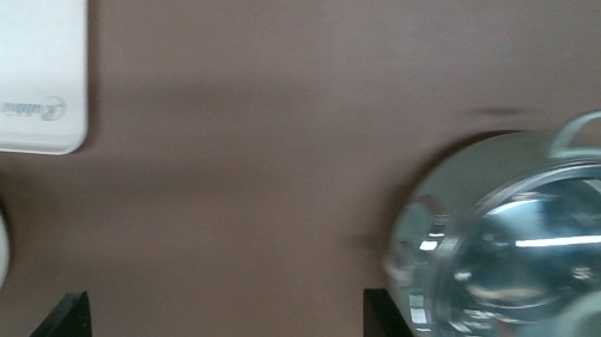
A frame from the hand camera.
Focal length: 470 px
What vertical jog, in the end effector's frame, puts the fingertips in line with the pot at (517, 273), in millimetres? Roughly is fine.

down: 107 mm

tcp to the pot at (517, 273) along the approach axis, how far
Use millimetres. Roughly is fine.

257 mm

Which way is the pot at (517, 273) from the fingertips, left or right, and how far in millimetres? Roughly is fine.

right: 259 mm

